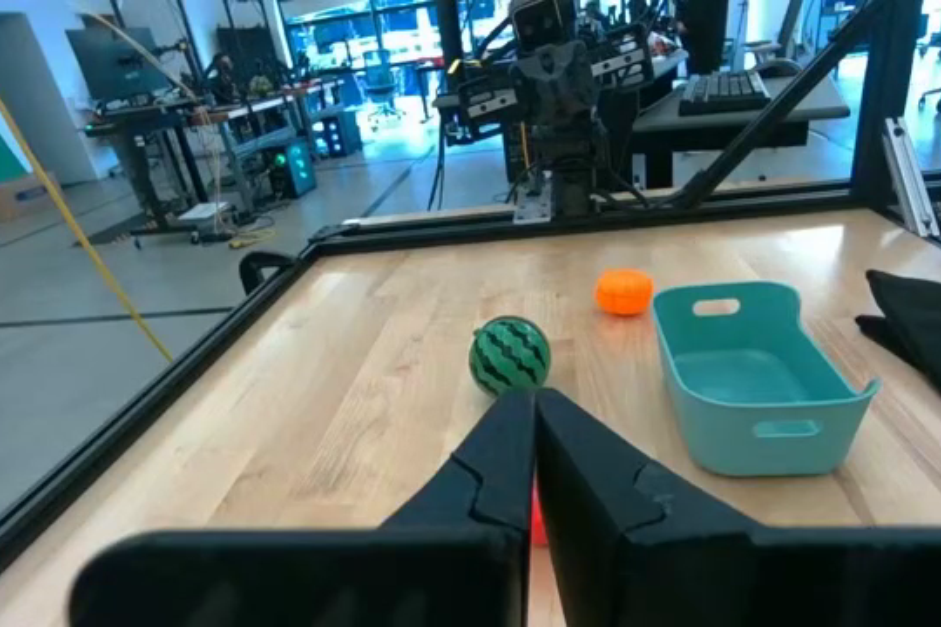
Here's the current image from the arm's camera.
Input: how far do I still have to push forward to be even with the shallow teal-blue plastic tub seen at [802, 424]
Output: 16.5 cm
Input: Compute the lateral displacement of the shallow teal-blue plastic tub from the center of the fingertips.
Output: 15.9 cm to the right
Input: From the hand camera, give the shallow teal-blue plastic tub's vertical offset from the gripper centerline.
Output: 9.9 cm down
